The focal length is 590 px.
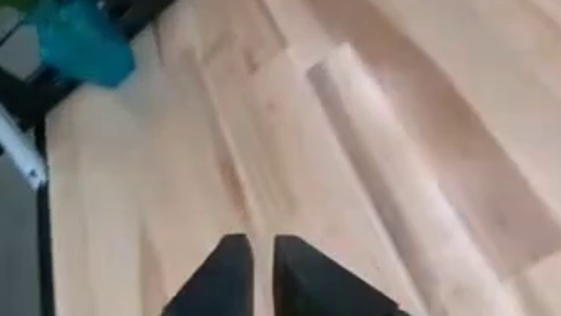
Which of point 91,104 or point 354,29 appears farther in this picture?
point 91,104

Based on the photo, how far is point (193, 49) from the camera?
60.4cm

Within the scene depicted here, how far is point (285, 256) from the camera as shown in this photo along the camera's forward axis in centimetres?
9.8

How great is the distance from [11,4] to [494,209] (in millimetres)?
462

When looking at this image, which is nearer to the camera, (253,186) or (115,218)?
(253,186)

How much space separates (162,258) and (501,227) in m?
0.271

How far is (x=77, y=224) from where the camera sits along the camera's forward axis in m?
0.583

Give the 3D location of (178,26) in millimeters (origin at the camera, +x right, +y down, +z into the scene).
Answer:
(-113, -144, 636)

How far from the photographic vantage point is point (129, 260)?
1.693 ft

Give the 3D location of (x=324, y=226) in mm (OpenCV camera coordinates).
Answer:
(29, 48, 422)

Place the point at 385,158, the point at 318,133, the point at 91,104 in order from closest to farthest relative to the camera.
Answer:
the point at 385,158 → the point at 318,133 → the point at 91,104

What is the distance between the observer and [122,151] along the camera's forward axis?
0.594 m

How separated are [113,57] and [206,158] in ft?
0.632

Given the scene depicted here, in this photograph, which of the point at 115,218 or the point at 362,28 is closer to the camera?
the point at 362,28

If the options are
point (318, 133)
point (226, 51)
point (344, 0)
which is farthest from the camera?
point (226, 51)

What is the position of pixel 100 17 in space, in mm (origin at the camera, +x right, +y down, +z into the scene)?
(-194, -151, 615)

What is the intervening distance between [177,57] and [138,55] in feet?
0.225

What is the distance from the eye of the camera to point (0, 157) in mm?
742

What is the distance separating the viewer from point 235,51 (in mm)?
564

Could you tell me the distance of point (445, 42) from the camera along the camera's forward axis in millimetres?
434

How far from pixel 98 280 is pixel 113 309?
0.040 metres

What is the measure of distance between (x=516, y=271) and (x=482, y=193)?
52 millimetres

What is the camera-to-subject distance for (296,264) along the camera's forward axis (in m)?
0.091
